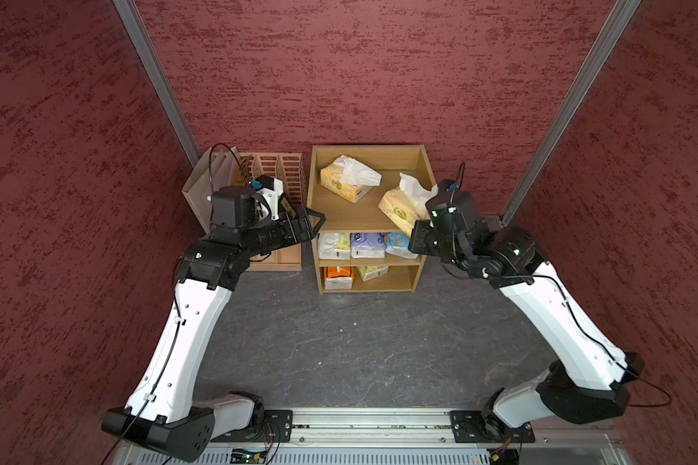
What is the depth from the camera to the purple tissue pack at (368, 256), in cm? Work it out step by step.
True size ≈ 10.5 cm
Edges: (351, 258), (386, 255)
Size in the image = √((386 - 351)² + (258 - 255)²) = 35 px
Focal length ≈ 300 px
Depth = focal length × true size / size in the image = 300 × 10.5 / 35 = 90.0 cm
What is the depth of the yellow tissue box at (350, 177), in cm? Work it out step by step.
True size ≈ 13.2 cm
Edges: (337, 158), (362, 196)
Size in the image = √((362 - 337)² + (196 - 158)²) = 45 px
Depth = focal length × true size / size in the image = 300 × 13.2 / 45 = 88.0 cm
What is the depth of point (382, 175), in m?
0.78
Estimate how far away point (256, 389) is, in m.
0.82
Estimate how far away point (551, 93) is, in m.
0.89
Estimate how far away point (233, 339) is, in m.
0.90
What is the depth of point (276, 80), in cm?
85.4
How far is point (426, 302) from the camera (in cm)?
98.9
